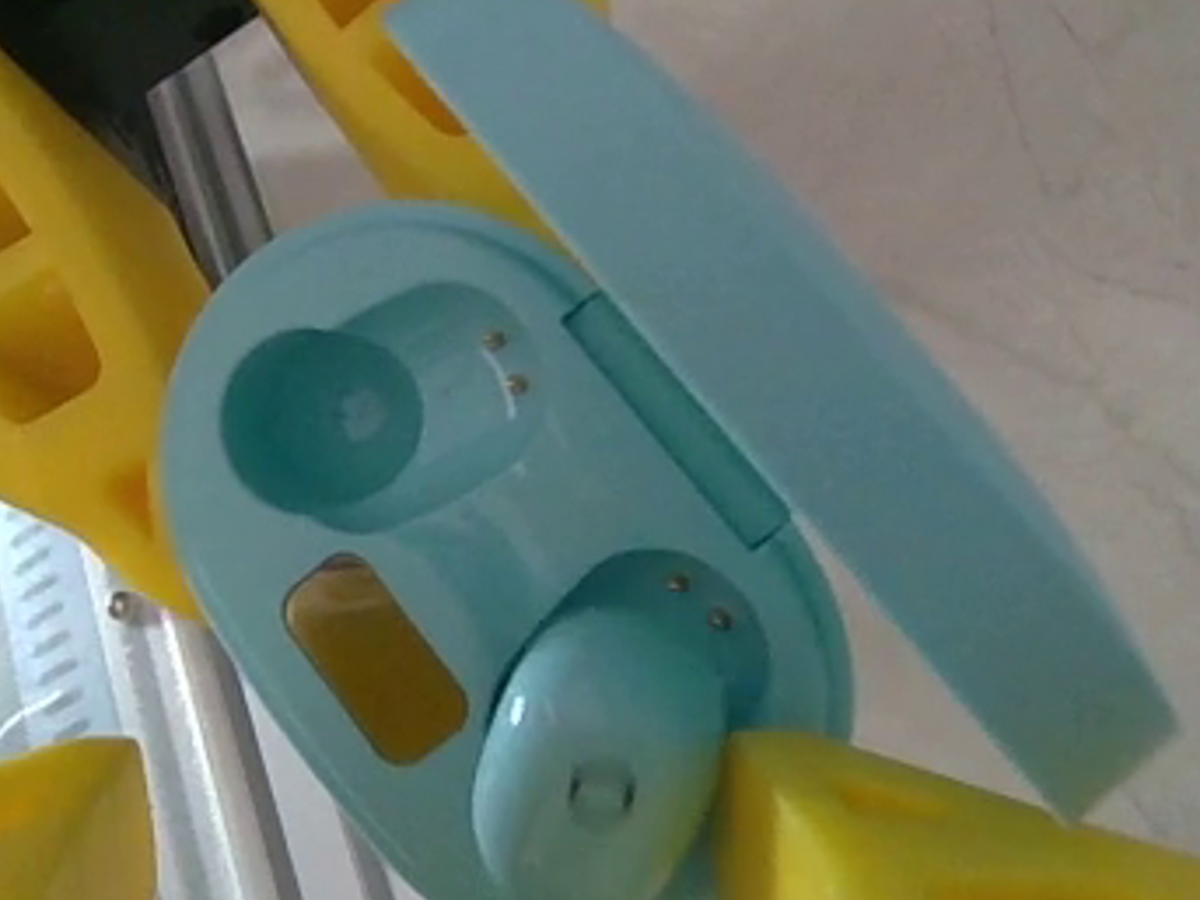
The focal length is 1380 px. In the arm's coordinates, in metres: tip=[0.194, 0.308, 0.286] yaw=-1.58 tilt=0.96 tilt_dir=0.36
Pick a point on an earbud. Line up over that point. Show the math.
Earbud: pixel (603, 754)
Where the gripper would land: (456, 809)
Gap right in the picture ≈ 0.014 m
Gap up in the picture ≈ 0.003 m
Picture right, in the arm's axes = (cos(yaw), sin(yaw)) = (cos(-1.58), sin(-1.58)) = (-0.009, -1.000)
Picture up, in the arm's axes = (-sin(yaw), cos(yaw)) = (1.000, -0.009)
Move = gap right * picture right + gap up * picture up = 0.014 * (-0.009, -1.000) + 0.003 * (1.000, -0.009) = (0.003, -0.014) m
Target = tip + move = (0.194, 0.308) + (0.003, -0.014) = (0.197, 0.294) m
Distance to move = sqrt(0.003^2 + (-0.014)^2) = 0.014 m
Lined up before the move (within 0.02 m)? 0.014 < 0.02, so yes
